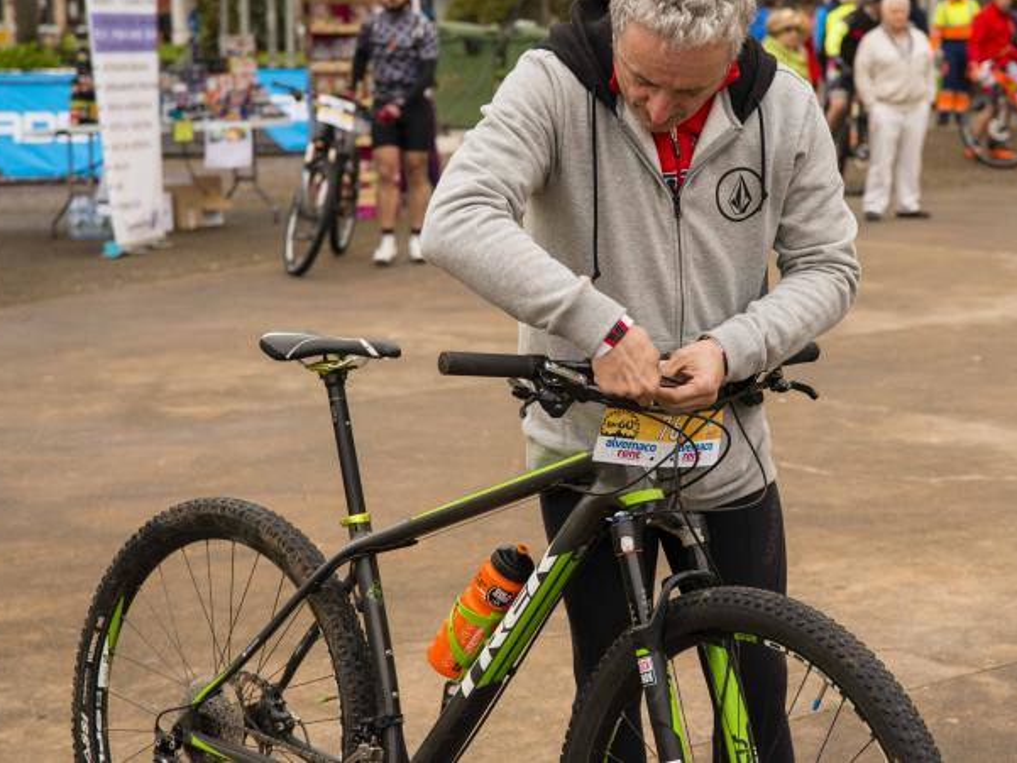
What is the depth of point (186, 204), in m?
15.50
